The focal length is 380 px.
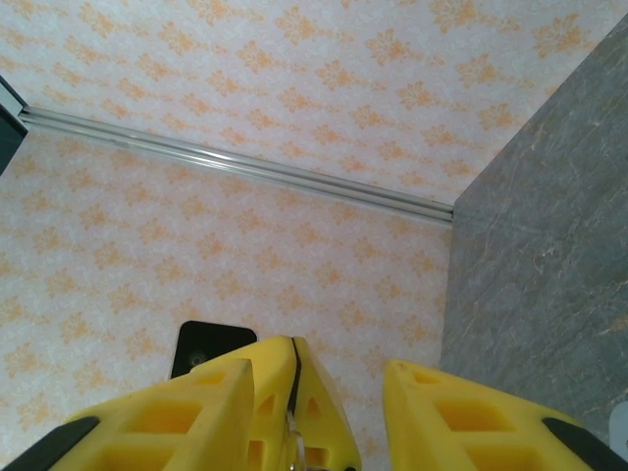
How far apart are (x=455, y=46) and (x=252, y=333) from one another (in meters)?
0.450

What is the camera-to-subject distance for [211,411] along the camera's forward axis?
2.63 inches

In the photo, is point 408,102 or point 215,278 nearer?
point 408,102

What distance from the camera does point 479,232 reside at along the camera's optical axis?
616 millimetres

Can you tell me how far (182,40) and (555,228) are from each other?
22.46 inches

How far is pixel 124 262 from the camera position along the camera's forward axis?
744mm

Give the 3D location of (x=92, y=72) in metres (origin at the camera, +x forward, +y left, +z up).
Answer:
(0.690, 0.409, 0.291)

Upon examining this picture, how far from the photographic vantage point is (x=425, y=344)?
734 mm

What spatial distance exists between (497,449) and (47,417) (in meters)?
0.805

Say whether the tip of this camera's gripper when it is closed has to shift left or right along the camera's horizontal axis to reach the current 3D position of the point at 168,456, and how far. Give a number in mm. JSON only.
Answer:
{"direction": "left", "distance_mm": 23}

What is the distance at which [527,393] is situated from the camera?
1.301 ft

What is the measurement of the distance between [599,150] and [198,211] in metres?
0.675

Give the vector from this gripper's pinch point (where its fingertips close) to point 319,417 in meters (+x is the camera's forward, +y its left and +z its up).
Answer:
(0.011, 0.000, -0.016)

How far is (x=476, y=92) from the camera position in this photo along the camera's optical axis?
537mm

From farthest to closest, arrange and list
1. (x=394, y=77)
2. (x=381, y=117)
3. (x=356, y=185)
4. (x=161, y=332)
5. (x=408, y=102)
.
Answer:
(x=356, y=185) > (x=161, y=332) > (x=381, y=117) > (x=408, y=102) > (x=394, y=77)

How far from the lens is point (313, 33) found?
0.514 m

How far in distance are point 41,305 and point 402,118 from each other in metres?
0.728

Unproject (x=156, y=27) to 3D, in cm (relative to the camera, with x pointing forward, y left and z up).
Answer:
(56.6, 24.0, 30.4)

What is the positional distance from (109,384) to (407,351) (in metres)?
0.539

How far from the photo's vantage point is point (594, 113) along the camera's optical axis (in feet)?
1.299

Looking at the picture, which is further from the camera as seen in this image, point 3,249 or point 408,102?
point 3,249

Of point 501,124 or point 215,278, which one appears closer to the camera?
point 501,124

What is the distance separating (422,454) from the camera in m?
0.064

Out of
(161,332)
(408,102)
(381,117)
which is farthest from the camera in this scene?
(161,332)

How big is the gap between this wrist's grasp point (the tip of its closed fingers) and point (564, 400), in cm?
35.3

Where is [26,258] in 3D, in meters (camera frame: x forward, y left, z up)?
(0.732, 0.563, -0.051)

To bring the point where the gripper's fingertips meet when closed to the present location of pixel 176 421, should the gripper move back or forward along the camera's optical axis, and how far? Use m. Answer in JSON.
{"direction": "back", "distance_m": 0.020}
